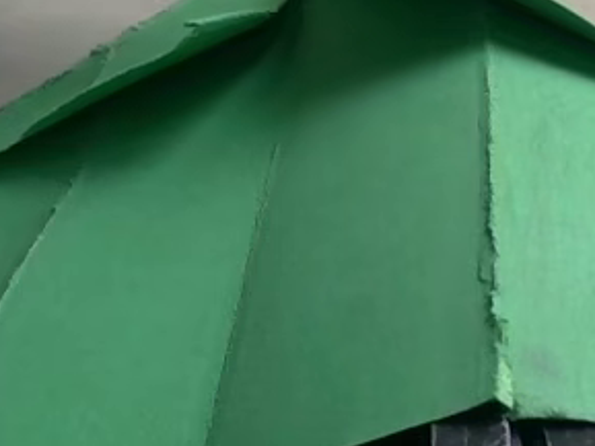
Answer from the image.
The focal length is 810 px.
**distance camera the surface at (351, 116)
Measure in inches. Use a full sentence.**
The depth of the surface at (351, 116) is 5 inches.

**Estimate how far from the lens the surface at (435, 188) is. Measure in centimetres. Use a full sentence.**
The surface at (435, 188) lies at roughly 10 centimetres from the camera.

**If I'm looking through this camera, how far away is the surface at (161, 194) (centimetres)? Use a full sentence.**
The surface at (161, 194) has a depth from the camera of 13 centimetres.

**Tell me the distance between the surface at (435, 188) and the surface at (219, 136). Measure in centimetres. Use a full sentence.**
In the real scene, the surface at (435, 188) and the surface at (219, 136) are separated by 4 centimetres, point to point.

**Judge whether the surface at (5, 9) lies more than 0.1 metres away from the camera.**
Yes

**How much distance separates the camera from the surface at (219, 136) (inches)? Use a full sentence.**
In camera coordinates, the surface at (219, 136) has a depth of 5 inches.

